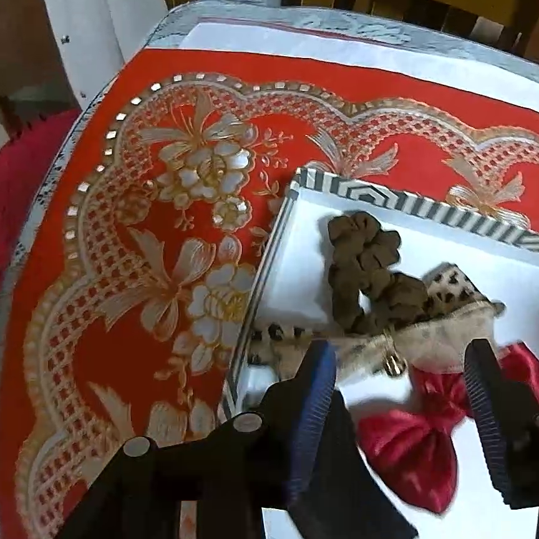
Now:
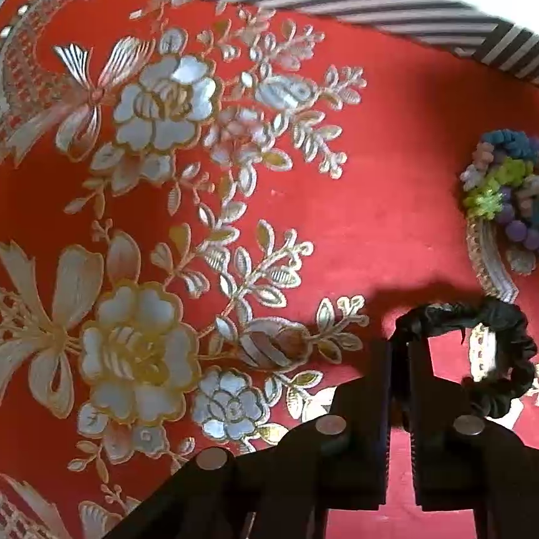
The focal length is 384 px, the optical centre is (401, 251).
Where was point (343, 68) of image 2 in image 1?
out of view
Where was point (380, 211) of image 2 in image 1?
out of view
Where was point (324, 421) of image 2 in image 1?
on the gripper
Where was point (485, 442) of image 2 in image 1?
on the gripper
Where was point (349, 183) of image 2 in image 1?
out of view
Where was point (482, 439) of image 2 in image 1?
on the gripper
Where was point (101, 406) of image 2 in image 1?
moved
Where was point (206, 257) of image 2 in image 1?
out of view
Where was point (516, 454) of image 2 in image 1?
on the gripper
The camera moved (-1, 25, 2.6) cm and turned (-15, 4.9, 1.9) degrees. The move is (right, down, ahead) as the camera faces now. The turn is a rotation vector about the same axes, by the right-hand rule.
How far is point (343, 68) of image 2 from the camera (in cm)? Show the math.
Same point in image 1: out of view, so can't triangulate
Depth by eye ≈ 16.1 cm
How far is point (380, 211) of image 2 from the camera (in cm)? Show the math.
Same point in image 1: out of view, so can't triangulate
Depth by eye ≈ 15.3 cm
